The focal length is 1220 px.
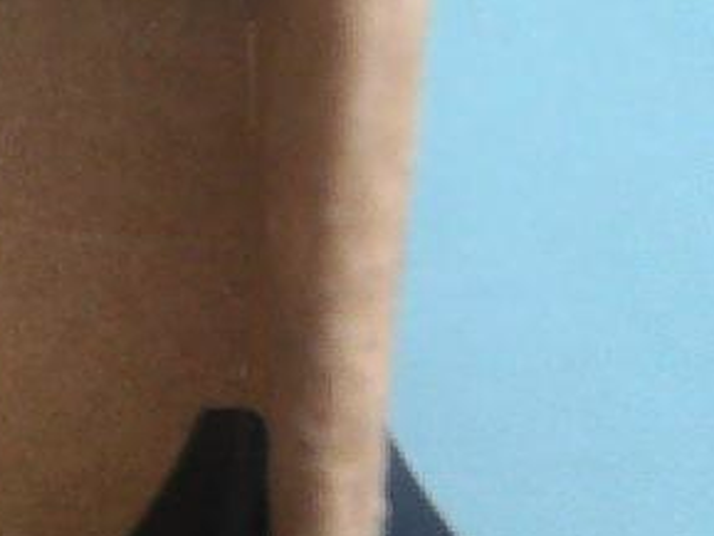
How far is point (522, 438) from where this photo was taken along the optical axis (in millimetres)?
250

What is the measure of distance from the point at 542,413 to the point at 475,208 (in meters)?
0.044

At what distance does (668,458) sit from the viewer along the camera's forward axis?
0.829 ft

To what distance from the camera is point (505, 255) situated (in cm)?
25.9

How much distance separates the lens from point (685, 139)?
0.889ft

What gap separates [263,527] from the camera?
0.335ft

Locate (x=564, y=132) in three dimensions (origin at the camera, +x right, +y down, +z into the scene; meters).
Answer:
(0.045, -0.030, 0.268)

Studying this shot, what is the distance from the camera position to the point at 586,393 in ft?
0.833

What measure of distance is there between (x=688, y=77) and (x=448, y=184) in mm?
61

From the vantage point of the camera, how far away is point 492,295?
0.842 feet

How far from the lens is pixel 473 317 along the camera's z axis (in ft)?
0.836

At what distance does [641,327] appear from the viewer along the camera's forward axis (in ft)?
0.849

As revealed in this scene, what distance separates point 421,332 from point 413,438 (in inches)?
0.85

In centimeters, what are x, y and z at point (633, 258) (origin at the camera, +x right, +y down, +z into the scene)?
(5.8, -0.2, 26.3)

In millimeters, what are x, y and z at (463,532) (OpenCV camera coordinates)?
(20, 51, 244)
